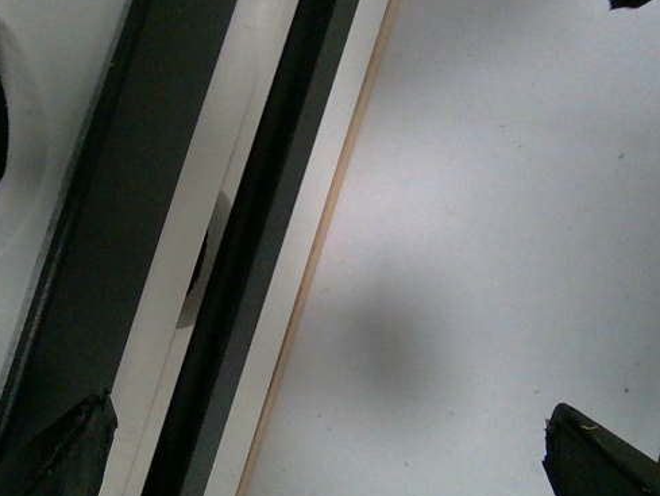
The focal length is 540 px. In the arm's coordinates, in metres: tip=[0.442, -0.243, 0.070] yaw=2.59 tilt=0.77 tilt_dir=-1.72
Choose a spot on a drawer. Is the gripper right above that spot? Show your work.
Drawer: pixel (64, 34)
Spot straight below the gripper: (404, 388)
Gap right in the picture ~ -0.032 m
Gap up in the picture ~ 0.057 m
Picture right, in the arm's axes = (cos(yaw), sin(yaw)) = (cos(2.59), sin(2.59)) = (-0.852, 0.524)
Picture up, in the arm's axes = (-sin(yaw), cos(yaw)) = (-0.524, -0.852)
Move = gap right * picture right + gap up * picture up = -0.032 * (-0.852, 0.524) + 0.057 * (-0.524, -0.852) = (-0.003, -0.065) m
Goal = tip + move = (0.442, -0.243) + (-0.003, -0.065) = (0.439, -0.308) m
Length of the move = sqrt((-0.003)**2 + (-0.065)**2) = 0.065 m
Lined up (within 0.02 m)? 0.065 >= 0.02, so no
